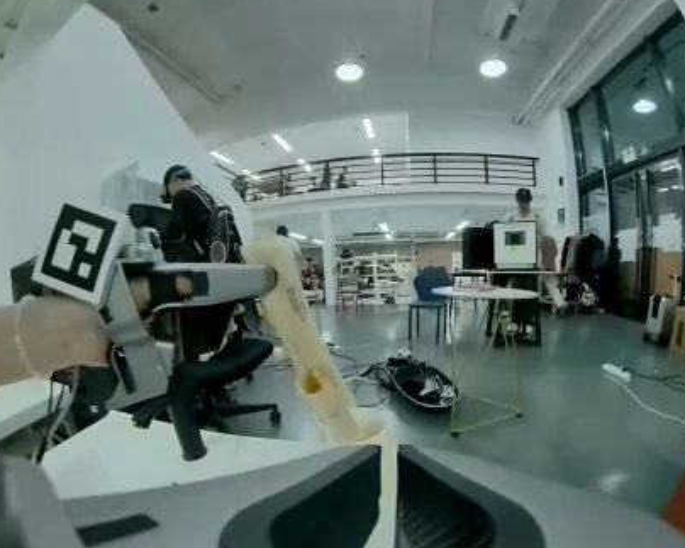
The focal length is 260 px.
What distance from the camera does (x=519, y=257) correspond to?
80.14 inches

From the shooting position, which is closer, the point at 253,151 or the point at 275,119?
the point at 275,119

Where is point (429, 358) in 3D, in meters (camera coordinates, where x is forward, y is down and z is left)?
(1.984, 0.715, -0.732)

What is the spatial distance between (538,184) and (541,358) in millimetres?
5192

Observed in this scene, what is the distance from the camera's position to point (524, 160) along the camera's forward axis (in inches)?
195.41

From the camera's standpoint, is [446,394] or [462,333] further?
[462,333]

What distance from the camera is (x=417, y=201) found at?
18.218ft

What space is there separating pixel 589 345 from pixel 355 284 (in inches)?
176.61

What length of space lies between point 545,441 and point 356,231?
6.346 meters

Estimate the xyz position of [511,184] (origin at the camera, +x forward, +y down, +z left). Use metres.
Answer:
(4.996, -2.223, -3.727)

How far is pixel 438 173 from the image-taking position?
223.04 inches

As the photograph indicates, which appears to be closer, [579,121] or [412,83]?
[579,121]

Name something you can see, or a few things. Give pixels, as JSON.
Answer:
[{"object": "white table", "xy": [111, 469]}]

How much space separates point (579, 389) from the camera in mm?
1066

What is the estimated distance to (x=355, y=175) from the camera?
6255 mm

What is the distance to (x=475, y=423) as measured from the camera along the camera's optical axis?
101.3 cm

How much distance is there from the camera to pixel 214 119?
20.210 feet

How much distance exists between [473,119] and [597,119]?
292.4 centimetres
